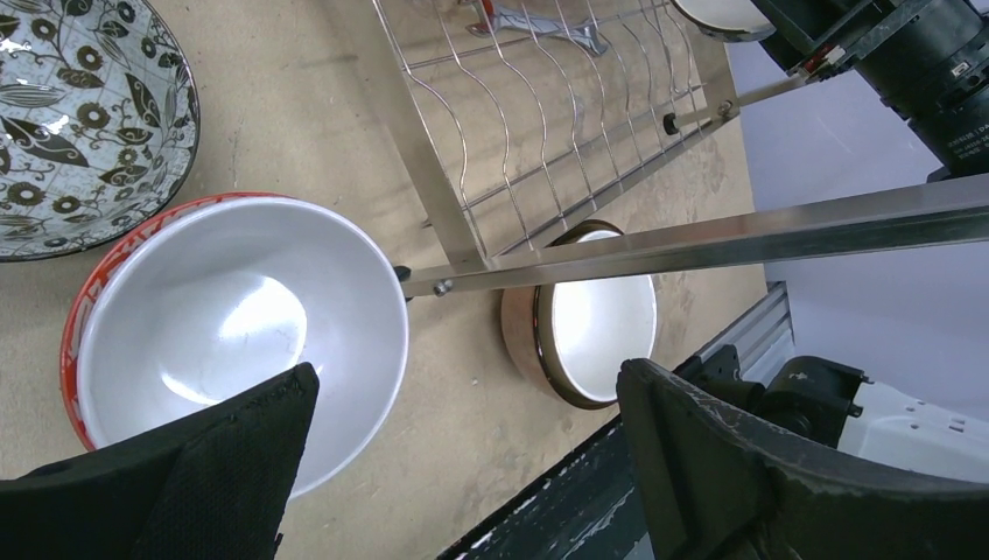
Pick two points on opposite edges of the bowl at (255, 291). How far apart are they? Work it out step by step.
True span ≈ 10.8 cm
Opposite edges: (97, 298), (402, 375)
Apparent span = √((402 − 97)² + (375 − 298)²) = 315 px
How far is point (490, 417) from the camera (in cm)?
36.5
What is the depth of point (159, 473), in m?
0.078
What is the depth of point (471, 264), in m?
0.256
